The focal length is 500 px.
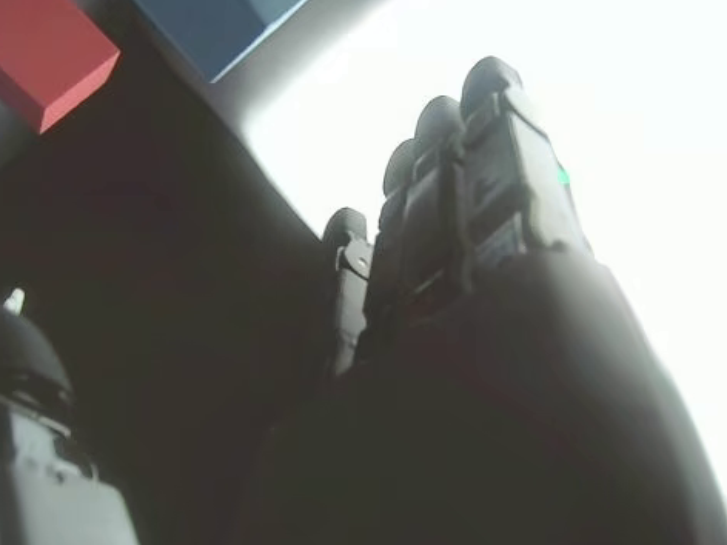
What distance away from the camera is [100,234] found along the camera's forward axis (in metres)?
0.74

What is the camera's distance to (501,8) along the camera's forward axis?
0.35 metres

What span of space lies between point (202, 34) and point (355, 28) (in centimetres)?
24.9

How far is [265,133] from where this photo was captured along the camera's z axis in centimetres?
58.2

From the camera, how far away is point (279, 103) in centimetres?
53.1

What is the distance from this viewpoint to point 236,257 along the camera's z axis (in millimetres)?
746

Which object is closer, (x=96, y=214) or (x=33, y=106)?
(x=33, y=106)

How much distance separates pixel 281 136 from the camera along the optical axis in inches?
22.46

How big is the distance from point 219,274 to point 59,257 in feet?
0.73

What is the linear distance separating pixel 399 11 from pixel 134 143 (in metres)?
0.48

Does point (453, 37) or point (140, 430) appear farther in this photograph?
point (140, 430)

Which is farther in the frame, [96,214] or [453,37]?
[96,214]

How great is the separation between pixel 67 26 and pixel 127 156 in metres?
0.43

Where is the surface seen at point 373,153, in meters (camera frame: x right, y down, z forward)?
(0.010, -0.121, 0.513)

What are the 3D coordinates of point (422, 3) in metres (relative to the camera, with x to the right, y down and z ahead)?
(0.044, -0.197, 0.372)

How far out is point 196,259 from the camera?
0.74 meters

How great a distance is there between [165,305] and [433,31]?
0.55 meters

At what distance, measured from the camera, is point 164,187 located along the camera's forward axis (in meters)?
0.73

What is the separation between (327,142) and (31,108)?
277mm

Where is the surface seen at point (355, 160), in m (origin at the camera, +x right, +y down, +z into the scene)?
(-0.009, -0.118, 0.539)

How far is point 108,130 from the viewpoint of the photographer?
2.357 feet
